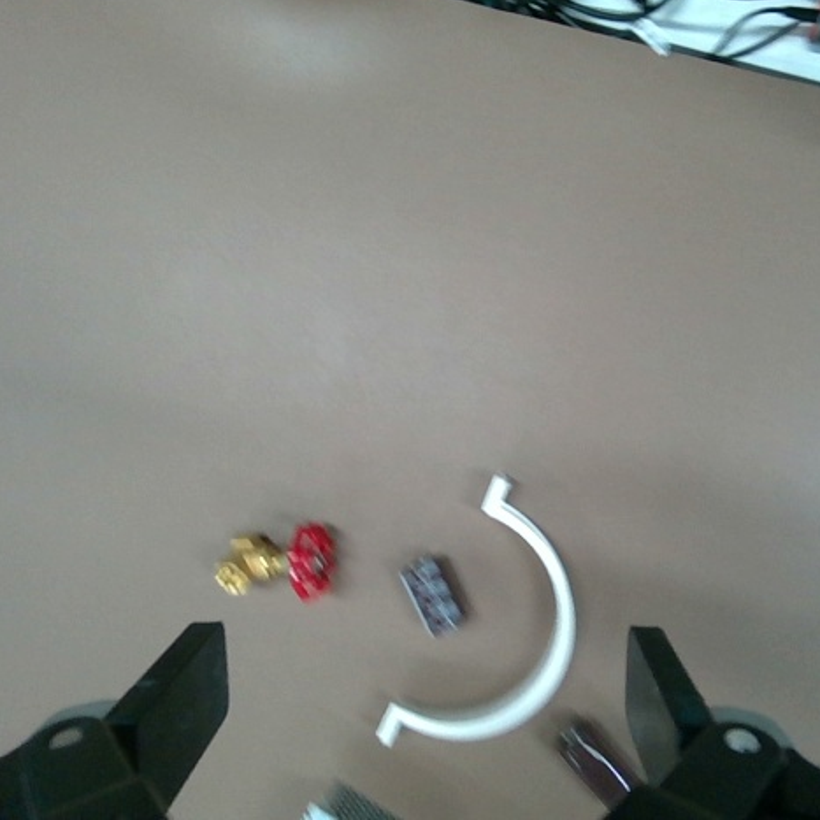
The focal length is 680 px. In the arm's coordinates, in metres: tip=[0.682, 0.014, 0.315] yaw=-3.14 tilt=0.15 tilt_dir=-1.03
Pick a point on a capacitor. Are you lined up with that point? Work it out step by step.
Capacitor: pixel (594, 761)
Spot straight below the gripper: (489, 512)
Offset right in the image ≈ 0.067 m
Offset up in the image ≈ -0.165 m
Image right, in the arm's axes = (cos(yaw), sin(yaw)) = (cos(-3.14), sin(-3.14)) = (-1.000, -0.002)
Image up, in the arm's axes = (-sin(yaw), cos(yaw)) = (0.002, -1.000)
Move = offset right · image right + offset up · image up = 0.067 · (-1.000, -0.002) + (-0.165) · (0.002, -1.000) = (-0.067, 0.165) m
Goal = tip + move = (0.682, 0.014) + (-0.067, 0.165) = (0.615, 0.179) m
Distance to move = √((-0.067)² + 0.165²) = 0.178 m
Lined up (within 0.02 m)? 0.178 ≥ 0.02, so no
